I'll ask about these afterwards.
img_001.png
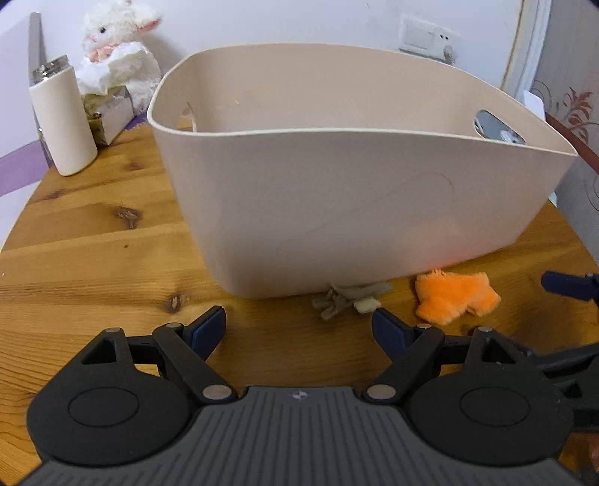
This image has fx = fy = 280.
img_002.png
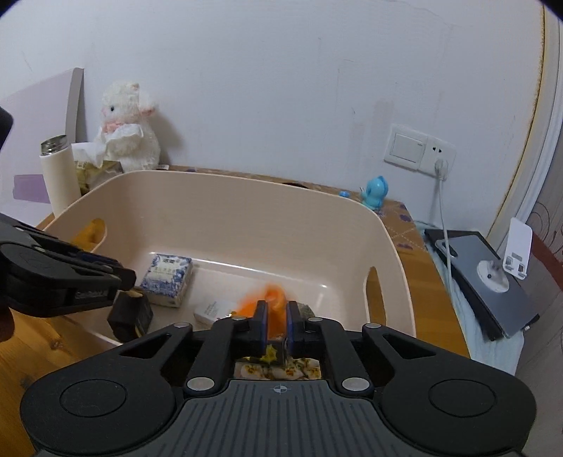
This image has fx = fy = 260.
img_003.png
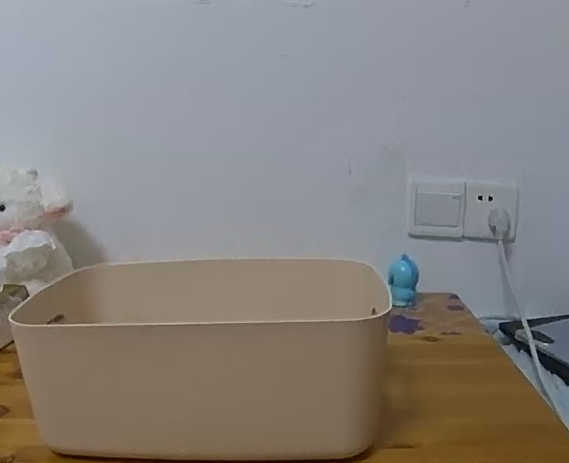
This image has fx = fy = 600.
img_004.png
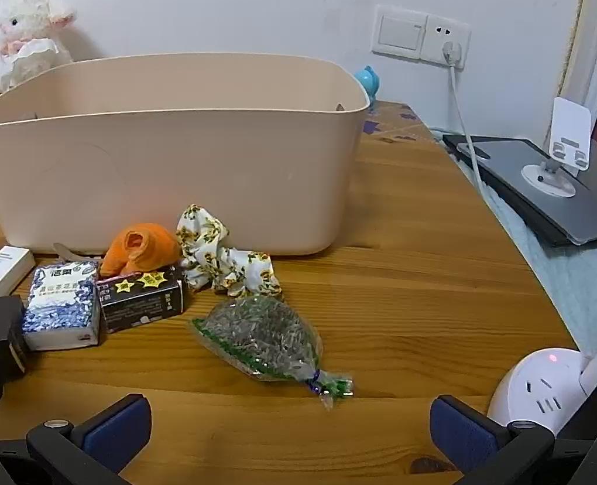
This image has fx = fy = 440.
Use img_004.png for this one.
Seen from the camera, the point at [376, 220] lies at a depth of 38.5 cm.
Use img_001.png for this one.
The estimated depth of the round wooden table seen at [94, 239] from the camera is 19.5 cm.
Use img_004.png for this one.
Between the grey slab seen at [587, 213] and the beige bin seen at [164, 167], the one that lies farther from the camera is the grey slab.
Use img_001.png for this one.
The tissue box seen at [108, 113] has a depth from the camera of 28.9 cm.
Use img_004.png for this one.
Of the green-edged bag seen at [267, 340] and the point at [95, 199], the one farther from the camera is the point at [95, 199].
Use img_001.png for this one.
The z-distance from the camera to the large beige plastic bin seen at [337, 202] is 10.0 cm.
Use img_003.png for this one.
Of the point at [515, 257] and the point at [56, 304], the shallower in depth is the point at [56, 304].
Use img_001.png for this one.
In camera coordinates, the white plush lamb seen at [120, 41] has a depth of 28.6 cm.
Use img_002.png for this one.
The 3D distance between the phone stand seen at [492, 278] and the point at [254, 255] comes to 50.3 cm.
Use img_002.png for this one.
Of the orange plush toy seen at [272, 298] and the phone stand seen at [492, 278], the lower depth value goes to the orange plush toy.
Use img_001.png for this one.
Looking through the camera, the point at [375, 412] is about 5.2 cm away.
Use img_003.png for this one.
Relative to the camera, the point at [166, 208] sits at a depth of 89.4 cm.
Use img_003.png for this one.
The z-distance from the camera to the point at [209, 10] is 84.4 cm.
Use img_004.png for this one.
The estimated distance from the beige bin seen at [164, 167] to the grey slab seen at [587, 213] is 60.2 cm.
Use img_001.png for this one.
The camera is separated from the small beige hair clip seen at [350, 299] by 16.4 cm.
